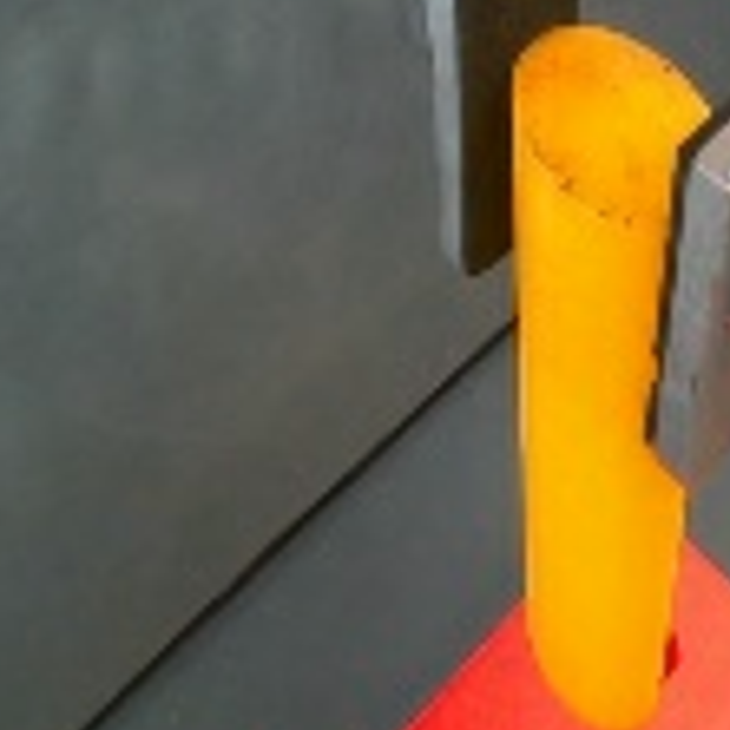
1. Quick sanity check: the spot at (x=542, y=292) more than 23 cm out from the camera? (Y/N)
N
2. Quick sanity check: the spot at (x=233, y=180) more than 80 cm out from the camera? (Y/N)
N
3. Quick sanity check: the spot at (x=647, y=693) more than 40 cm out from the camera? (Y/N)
N
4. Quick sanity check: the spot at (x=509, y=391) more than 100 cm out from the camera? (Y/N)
N
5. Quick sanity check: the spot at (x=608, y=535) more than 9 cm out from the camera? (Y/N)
Y
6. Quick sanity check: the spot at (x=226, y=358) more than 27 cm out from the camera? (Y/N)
Y
